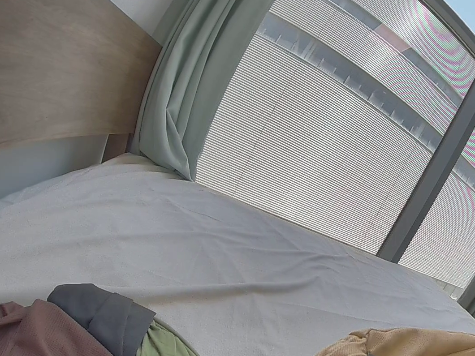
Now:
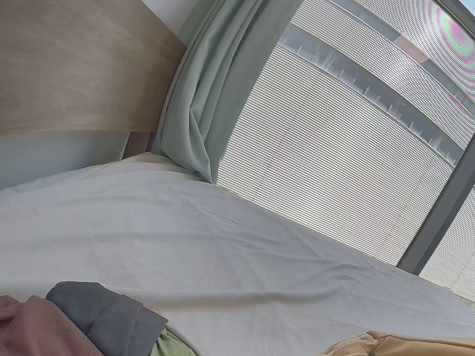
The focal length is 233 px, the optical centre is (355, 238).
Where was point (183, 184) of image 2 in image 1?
[163, 183]
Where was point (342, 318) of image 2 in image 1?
[317, 306]
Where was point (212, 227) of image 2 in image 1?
[192, 225]
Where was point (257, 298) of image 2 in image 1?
[236, 290]
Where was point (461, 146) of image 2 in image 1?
[442, 134]
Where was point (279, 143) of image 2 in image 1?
[255, 138]
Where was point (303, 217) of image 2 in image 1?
[282, 211]
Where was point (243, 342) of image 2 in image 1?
[225, 330]
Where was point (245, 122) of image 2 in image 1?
[222, 118]
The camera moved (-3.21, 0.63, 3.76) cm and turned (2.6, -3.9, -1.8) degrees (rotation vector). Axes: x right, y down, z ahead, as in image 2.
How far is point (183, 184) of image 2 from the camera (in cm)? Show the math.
Same point in image 1: (163, 183)
Lens distortion: too large to triangulate
Depth by eye ≈ 72.0 cm
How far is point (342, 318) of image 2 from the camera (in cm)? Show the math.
Same point in image 1: (317, 306)
Lens distortion: small
With the camera's turn undone = (317, 306) rotated by (-2.6, 3.9, 1.8) degrees = (330, 316)
Shift in x = 330 − 342 = -12 px
Pixels from centre = 330 − 355 = -25 px
Depth = (focal length × move right − pixels from centre × move ahead) ÷ shift = (233 × (-3.21) − (-25) × 3.76) ÷ (-12) = (-747.93 − (-94)) ÷ (-12) = -653.93 ÷ (-12) = 54.5 cm
